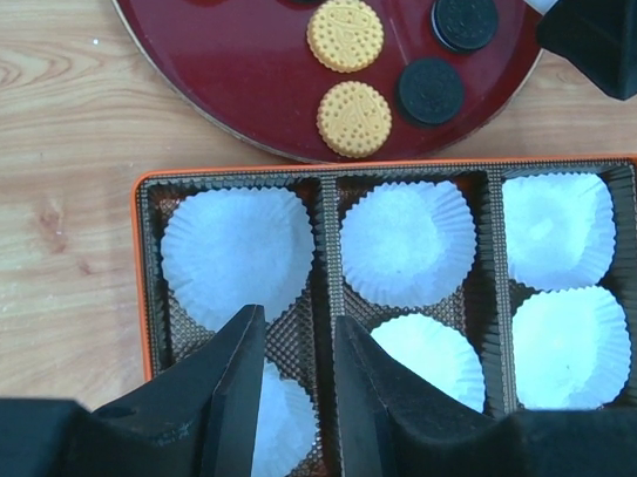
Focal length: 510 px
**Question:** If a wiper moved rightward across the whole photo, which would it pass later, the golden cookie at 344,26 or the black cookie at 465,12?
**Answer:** the black cookie

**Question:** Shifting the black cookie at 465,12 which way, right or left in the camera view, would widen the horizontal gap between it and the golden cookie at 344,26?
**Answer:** right

